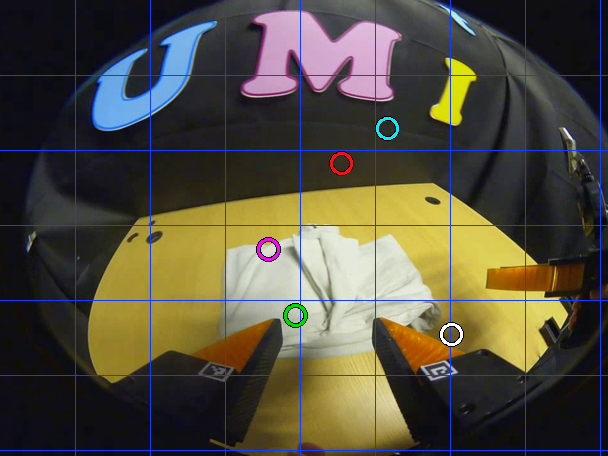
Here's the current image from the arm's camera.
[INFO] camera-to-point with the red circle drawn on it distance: 527 millimetres
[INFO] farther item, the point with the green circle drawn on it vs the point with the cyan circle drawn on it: the point with the cyan circle drawn on it
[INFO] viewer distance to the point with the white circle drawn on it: 215 millimetres
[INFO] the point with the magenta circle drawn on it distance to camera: 312 millimetres
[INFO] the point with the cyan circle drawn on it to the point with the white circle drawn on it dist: 555 millimetres
